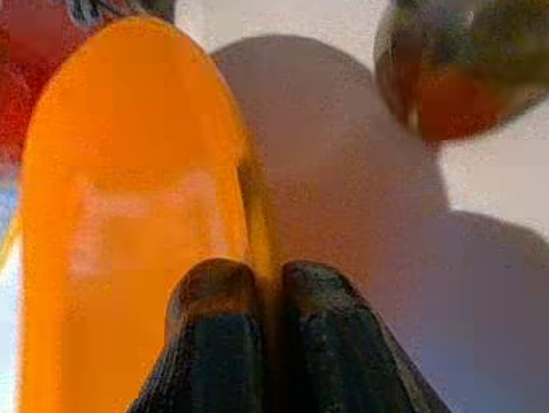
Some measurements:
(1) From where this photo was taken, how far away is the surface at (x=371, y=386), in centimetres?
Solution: Approximately 6.7 cm.
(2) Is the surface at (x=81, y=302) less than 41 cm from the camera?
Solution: Yep.
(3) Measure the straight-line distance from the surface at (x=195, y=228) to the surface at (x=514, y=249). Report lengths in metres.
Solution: Approximately 0.090 m.
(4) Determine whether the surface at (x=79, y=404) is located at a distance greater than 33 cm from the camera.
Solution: Nope.
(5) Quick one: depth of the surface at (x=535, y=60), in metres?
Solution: Approximately 0.132 m.
